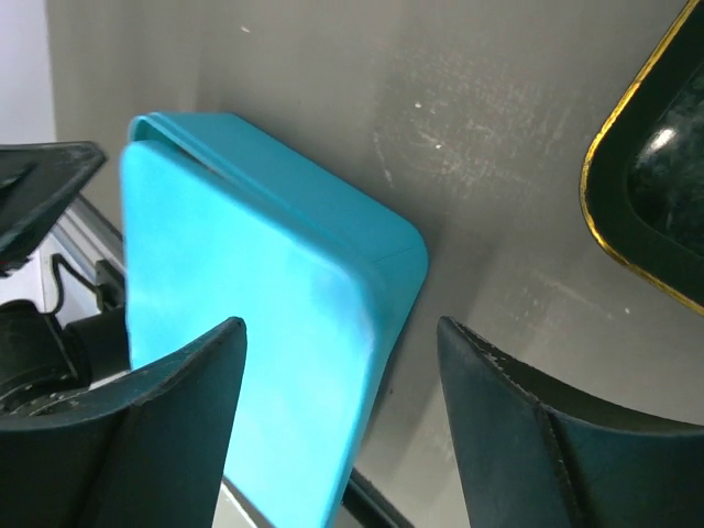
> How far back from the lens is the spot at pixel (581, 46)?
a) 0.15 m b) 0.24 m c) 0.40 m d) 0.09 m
a)
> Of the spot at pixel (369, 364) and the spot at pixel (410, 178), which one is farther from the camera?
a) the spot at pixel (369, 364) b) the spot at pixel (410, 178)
b)
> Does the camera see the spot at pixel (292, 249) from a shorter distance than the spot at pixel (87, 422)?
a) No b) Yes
a)
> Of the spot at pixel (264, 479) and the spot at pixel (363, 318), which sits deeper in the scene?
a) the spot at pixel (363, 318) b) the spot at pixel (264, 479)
b)
